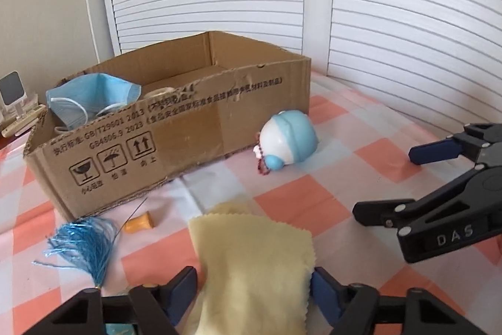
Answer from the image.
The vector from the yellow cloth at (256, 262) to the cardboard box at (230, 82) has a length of 5.4 in.
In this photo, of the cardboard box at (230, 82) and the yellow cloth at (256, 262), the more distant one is the cardboard box.
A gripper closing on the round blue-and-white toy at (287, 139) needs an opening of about 2.1 in.
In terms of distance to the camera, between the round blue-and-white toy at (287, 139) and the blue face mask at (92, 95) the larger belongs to the blue face mask.
